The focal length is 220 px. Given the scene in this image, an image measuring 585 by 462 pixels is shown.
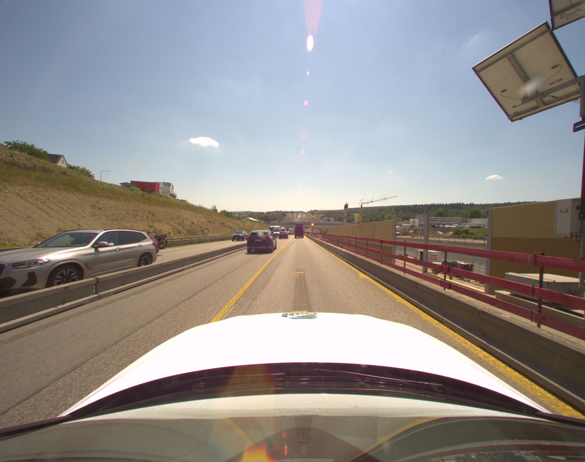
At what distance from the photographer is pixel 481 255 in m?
4.18

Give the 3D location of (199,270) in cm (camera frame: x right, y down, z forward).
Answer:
(-390, 161, 881)

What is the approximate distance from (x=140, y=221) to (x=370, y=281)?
30935 millimetres

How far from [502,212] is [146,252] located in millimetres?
14422

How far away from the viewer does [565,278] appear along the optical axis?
4.09m

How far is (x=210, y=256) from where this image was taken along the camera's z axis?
11607 millimetres

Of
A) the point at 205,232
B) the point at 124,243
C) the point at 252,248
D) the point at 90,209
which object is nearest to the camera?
the point at 124,243

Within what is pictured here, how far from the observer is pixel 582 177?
123 inches

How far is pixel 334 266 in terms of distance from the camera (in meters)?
9.30

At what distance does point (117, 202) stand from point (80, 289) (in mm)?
31201

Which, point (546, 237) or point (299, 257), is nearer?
point (546, 237)

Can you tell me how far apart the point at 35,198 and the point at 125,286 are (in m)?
22.4

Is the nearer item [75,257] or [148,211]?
[75,257]

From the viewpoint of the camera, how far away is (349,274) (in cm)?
764

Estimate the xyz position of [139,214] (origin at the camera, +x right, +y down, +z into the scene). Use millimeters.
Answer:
(-21364, -1987, 29800)

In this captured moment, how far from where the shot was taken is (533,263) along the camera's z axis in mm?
3249

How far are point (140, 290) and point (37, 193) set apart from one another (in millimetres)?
24071

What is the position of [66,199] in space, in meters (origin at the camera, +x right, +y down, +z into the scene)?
(-22.66, -2.93, 21.50)

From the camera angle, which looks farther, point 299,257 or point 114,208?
point 114,208

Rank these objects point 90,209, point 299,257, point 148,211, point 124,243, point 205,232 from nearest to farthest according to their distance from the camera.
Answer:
point 124,243 < point 299,257 < point 90,209 < point 148,211 < point 205,232

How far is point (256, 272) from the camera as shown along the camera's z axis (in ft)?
26.9

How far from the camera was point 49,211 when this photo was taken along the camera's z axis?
717 inches

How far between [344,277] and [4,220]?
2212 cm
